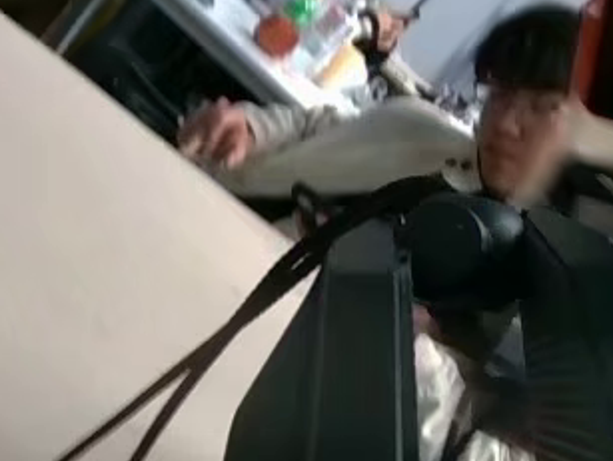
[request] Depth of the point at (494, 152) from the viewer in centimetres?
[reply] about 93.8 cm
[request] camera to the point at (98, 98) longer than camera to the point at (352, 304)?
[reply] yes
[request] Estimate depth: the point at (408, 182). [centimetres]
[reply] about 16.3 cm
[request] The point at (396, 152) is it farther from camera than the point at (236, 436)?
[reply] yes
[request] Distance between the point at (352, 304) and the point at (396, 152) please
[centimetres]
[reply] about 98.6 cm
[request] What depth would a depth sensor at the camera report for the point at (284, 350) in centimetres?
[reply] about 7.5 cm
[request] Now find how far the point at (284, 350) is from the point at (236, 436). [centimetres]
[reply] about 1.0 cm
